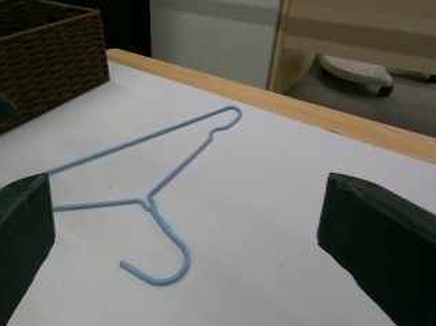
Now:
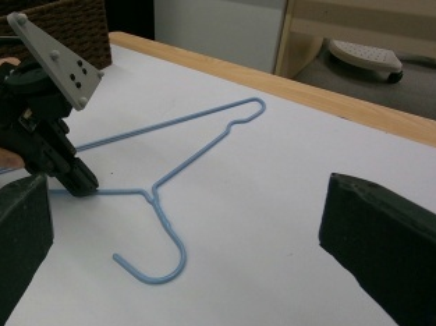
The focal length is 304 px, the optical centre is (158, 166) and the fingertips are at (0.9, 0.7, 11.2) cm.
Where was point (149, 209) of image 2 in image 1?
[148, 216]
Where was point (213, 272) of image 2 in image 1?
[215, 273]
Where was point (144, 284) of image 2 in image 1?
[150, 286]
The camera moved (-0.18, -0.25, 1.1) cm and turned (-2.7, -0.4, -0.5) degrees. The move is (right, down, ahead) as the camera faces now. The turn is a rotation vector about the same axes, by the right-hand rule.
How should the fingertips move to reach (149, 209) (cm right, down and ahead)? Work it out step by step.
In image 1: (148, 216)
Lens distortion: small
Corrected for the turn = (148, 216) rotated by (2.7, 0.4, 0.5) degrees = (150, 201)
Disparity in y = 201 - 209 = -8 px, too small to triangulate
Depth ≈ 29.4 cm
Right of the camera = (x - centre x) × depth / focal length = (149 - 158) × 29.4 / 304 = -0.9 cm
Down from the camera = (y - centre y) × depth / focal length = (209 - 166) × 29.4 / 304 = 4.2 cm
Offset = (right, down, depth) - fingertips = (-0.9, 4.2, 29.4) - (0.9, 0.7, 11.2) = (-1.8, 3.5, 18.2) cm
Between the fingers? no
